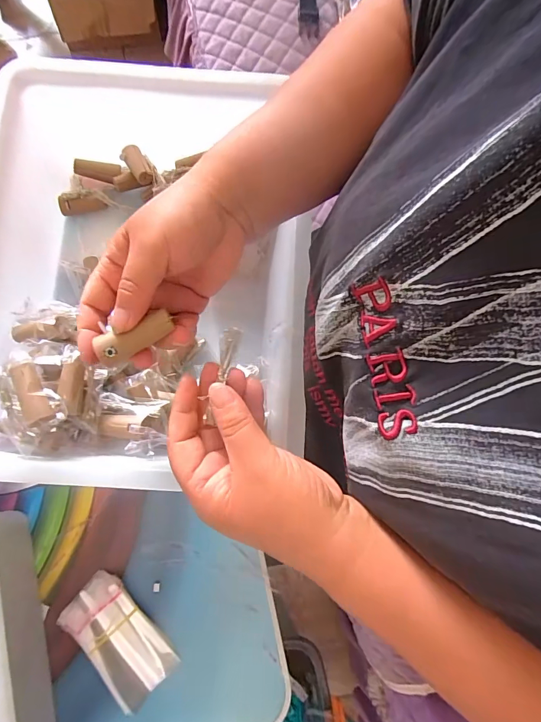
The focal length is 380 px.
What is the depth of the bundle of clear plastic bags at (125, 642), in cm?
35.6
